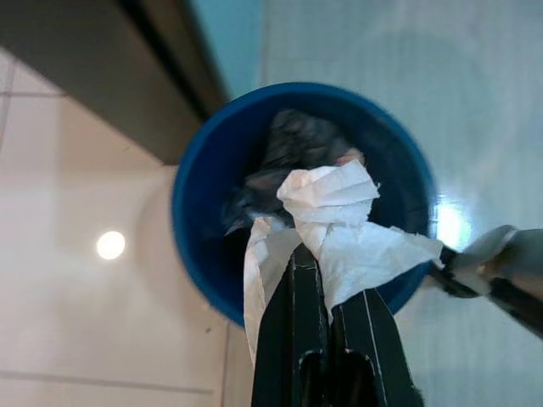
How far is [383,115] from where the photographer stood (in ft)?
1.258

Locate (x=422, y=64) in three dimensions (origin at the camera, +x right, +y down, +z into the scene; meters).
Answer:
(0.309, -0.290, 0.733)

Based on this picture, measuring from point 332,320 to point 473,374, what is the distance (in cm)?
67.4

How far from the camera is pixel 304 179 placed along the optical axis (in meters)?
0.103

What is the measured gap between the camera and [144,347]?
0.648m

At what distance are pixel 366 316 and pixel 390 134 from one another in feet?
1.145

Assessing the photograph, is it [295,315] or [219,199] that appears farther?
[219,199]

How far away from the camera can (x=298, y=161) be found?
45.8 cm

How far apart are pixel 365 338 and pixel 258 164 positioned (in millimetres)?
409

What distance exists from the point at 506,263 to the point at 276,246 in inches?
12.60

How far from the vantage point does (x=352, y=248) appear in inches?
3.39

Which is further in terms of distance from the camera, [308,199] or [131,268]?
[131,268]

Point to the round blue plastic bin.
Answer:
(199, 247)

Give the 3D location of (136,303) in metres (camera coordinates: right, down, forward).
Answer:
(-0.266, 0.191, 0.663)

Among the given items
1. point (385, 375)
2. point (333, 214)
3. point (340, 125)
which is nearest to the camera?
point (385, 375)

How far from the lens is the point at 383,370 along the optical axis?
64 millimetres

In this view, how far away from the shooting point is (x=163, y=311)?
65.7 centimetres

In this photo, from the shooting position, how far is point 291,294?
0.254 feet
